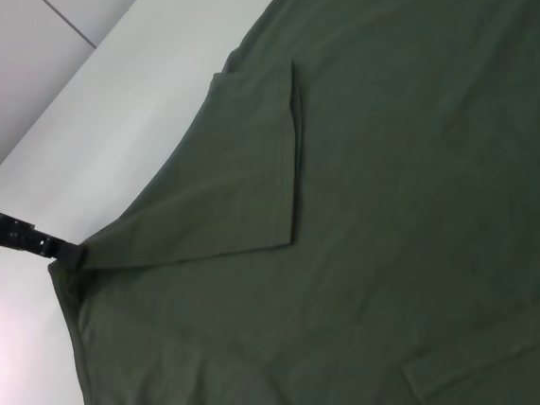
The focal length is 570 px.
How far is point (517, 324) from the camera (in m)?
0.297
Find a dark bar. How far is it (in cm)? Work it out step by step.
Location: (65, 252)
Opposite edges: (8, 247), (17, 219)
Size in pixels = √((17 - 8)² + (247 - 219)²) = 29 px
Real size ≈ 2.4 cm
Distance = focal length · real size / size in pixels = 570 · 2.4 / 29 = 47.2 cm
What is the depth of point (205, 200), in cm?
48.8
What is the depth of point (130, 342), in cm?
45.4
